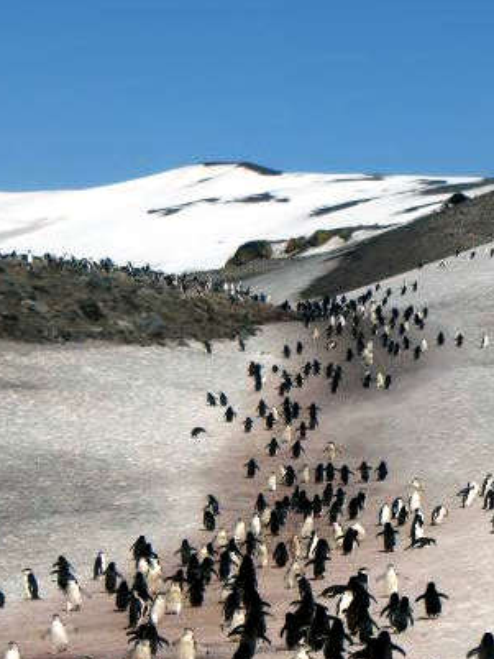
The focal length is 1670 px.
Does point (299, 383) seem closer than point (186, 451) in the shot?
No

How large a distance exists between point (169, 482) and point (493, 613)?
2013 cm

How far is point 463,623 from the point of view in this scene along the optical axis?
97.4 feet

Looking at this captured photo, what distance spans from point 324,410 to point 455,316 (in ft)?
47.6

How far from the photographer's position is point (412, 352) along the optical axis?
6719 centimetres

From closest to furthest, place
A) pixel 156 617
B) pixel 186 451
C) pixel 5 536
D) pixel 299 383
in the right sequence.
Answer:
pixel 156 617 < pixel 5 536 < pixel 186 451 < pixel 299 383

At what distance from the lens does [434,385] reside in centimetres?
6055

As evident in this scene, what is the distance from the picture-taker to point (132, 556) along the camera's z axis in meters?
40.6

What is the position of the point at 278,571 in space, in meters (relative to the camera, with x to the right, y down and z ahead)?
(0.75, 5.83, 40.13)

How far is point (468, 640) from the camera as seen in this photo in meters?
28.5

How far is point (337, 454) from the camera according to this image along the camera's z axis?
172ft

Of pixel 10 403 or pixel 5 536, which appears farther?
pixel 10 403

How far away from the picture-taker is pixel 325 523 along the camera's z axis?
43.8 m

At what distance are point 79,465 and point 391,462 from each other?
31.1ft

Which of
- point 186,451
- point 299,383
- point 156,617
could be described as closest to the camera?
point 156,617

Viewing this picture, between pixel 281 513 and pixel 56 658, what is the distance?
47.3 feet

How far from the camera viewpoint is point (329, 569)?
38776mm

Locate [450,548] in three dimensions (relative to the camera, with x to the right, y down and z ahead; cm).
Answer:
(450, 482, 3662)

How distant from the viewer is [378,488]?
47.8 m

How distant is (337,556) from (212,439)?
47.4 feet

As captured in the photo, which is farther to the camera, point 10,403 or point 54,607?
point 10,403

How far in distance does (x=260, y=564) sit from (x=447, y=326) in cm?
3205

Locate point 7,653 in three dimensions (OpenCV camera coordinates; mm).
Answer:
(-3823, 5148, 26423)
